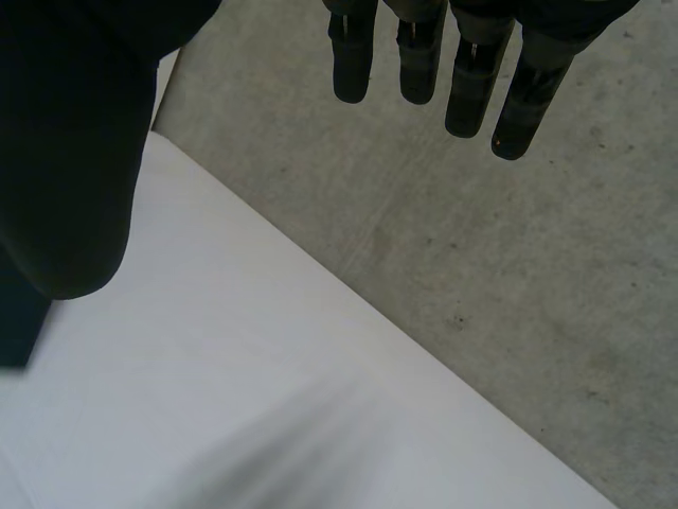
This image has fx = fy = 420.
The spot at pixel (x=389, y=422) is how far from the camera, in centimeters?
51.6cm
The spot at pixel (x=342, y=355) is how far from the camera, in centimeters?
57.4cm
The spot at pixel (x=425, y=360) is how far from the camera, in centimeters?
65.9cm
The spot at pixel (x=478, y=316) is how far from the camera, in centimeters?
64.7cm
